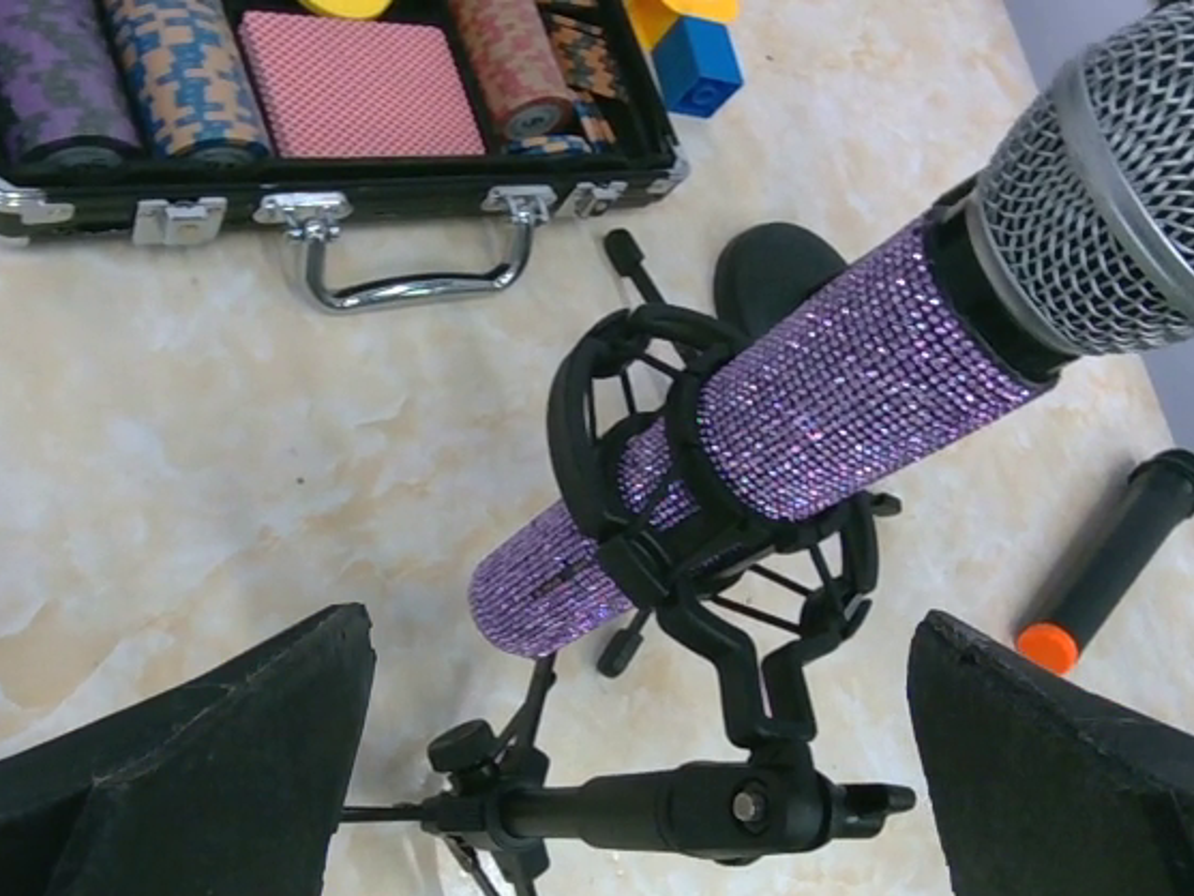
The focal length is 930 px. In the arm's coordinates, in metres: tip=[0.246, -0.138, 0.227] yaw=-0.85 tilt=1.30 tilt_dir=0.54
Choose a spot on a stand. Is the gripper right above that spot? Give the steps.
Stand: at (725, 813)
Spot straight below the gripper: (302, 764)
Gap right in the image ≈ 0.044 m
Gap up in the image ≈ -0.024 m
Image right, in the arm's axes = (cos(yaw), sin(yaw)) = (cos(-0.85), sin(-0.85)) = (0.660, -0.751)
Image up, in the arm's axes = (-sin(yaw), cos(yaw)) = (0.751, 0.660)
Move = gap right * image right + gap up * image up = 0.044 * (0.660, -0.751) + (-0.024) * (0.751, 0.660) = (0.011, -0.049) m
Goal = tip + move = (0.246, -0.138) + (0.011, -0.049) = (0.257, -0.187) m
Distance to move = sqrt(0.011^2 + (-0.049)^2) = 0.050 m
Lined up (within 0.02 m)? 0.050 >= 0.02, so no
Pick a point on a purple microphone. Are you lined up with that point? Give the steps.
Purple microphone: at (1173, 191)
Spot straight below the gripper: (302, 764)
Gap right in the image ≈ 0.049 m
Gap up in the image ≈ 0.057 m
Image right, in the arm's axes = (cos(yaw), sin(yaw)) = (cos(-0.85), sin(-0.85)) = (0.660, -0.751)
Image up, in the arm's axes = (-sin(yaw), cos(yaw)) = (0.751, 0.660)
Move = gap right * image right + gap up * image up = 0.049 * (0.660, -0.751) + 0.057 * (0.751, 0.660) = (0.075, 0.001) m
Goal = tip + move = (0.246, -0.138) + (0.075, 0.001) = (0.321, -0.137) m
Distance to move = sqrt(0.075^2 + 0.001^2) = 0.075 m
Lined up (within 0.02 m)? 0.075 >= 0.02, so no
